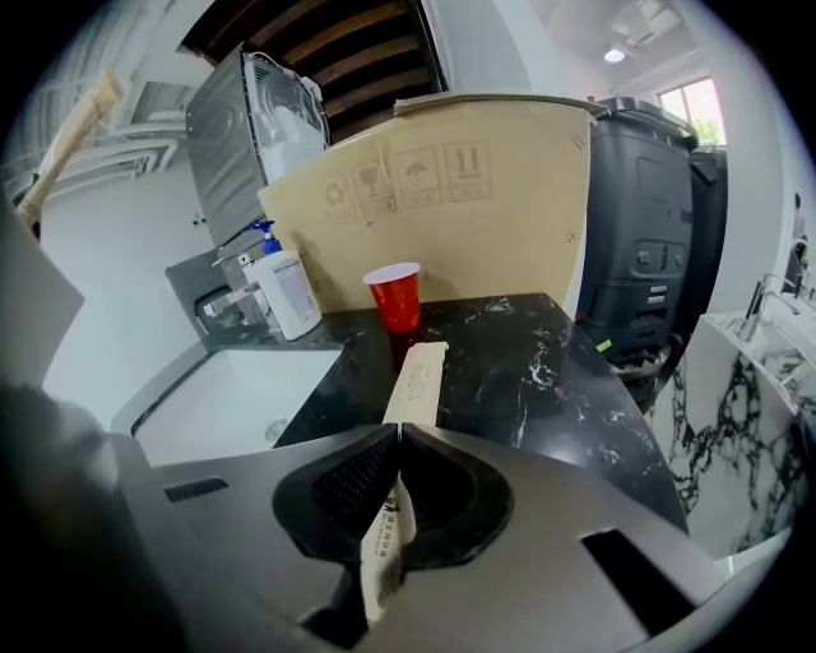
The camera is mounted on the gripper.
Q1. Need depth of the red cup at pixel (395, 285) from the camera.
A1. 22.2 centimeters

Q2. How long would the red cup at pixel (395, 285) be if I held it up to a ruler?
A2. 9.2 centimeters

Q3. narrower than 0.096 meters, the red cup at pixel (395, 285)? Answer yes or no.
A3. yes

